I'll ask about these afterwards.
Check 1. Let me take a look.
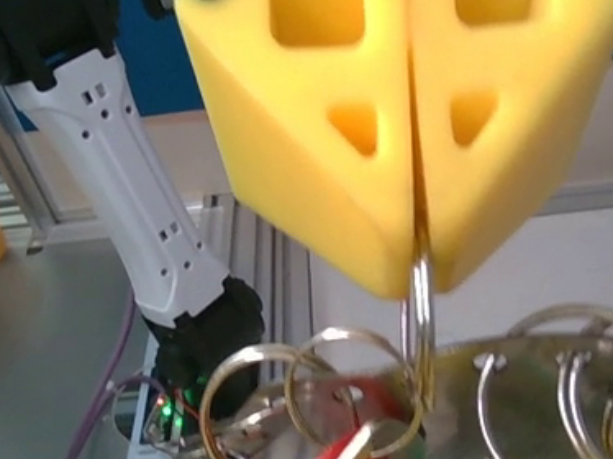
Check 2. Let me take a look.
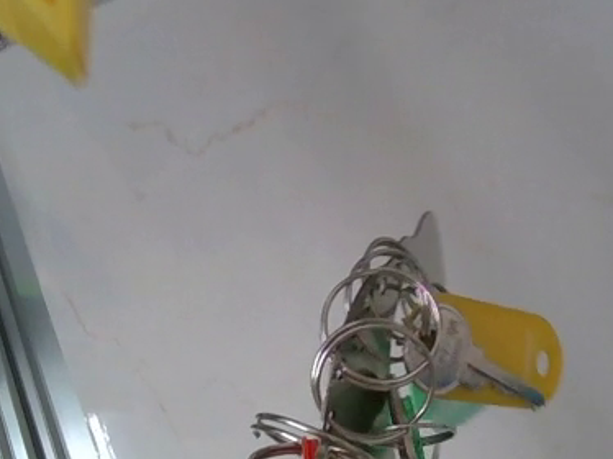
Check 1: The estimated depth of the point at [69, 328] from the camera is 689mm.
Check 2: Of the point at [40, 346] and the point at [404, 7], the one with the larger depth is the point at [404, 7].
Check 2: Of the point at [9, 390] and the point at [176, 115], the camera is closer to the point at [9, 390].
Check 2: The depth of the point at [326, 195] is 498mm.
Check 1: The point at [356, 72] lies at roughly 69mm from the camera.
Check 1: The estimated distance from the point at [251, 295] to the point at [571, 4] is 459mm.
